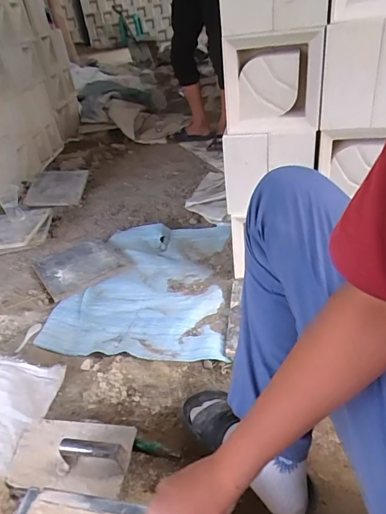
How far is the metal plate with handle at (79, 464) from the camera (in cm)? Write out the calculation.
Endpoints: (15, 451), (129, 462)
Actual size: about 21.1 cm
Size in the image = sqrt((129 - 15)^2 + (462 - 451)^2) = 115 px
Focal length: about 410 px
Distance = focal length * actual size / size in the image = 410 * 21.1 / 115 = 75.2 cm
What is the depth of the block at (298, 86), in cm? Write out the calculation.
Endpoints: (275, 32), (275, 132)
Actual size: about 22.6 cm
Size in the image = 132 - 32 = 100 px
Distance = focal length * actual size / size in the image = 410 * 22.6 / 100 = 92.7 cm
